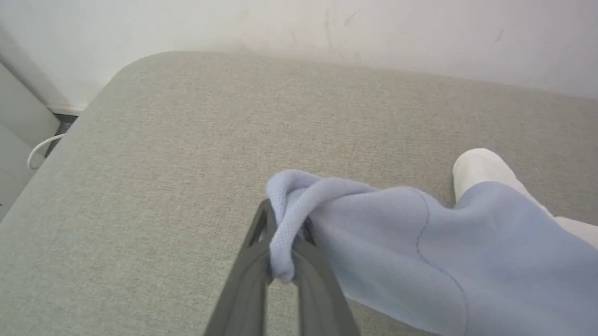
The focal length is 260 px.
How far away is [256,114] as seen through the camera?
0.288 metres

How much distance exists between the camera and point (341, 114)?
287 mm

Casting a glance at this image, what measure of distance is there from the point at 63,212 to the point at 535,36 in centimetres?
64.8

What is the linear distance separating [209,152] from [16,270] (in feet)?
0.622

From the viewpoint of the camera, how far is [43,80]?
0.714m

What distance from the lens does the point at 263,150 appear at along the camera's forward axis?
254 mm

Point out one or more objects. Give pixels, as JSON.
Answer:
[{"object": "white cable", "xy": [31, 154]}]

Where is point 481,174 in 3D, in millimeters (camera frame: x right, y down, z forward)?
(136, 5, 199)

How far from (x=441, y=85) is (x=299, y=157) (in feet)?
0.721

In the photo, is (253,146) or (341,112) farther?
(341,112)

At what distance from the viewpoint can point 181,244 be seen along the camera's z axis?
202 millimetres

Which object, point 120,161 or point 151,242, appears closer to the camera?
point 151,242

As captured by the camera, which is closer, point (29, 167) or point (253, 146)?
point (253, 146)

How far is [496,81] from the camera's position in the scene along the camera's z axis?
470 millimetres

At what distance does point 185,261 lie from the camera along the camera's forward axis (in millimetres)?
195

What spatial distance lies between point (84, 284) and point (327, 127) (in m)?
0.247

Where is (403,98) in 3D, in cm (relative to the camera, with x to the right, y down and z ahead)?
(12.0, -8.0, 30.7)

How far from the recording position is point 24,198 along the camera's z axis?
24.6 centimetres
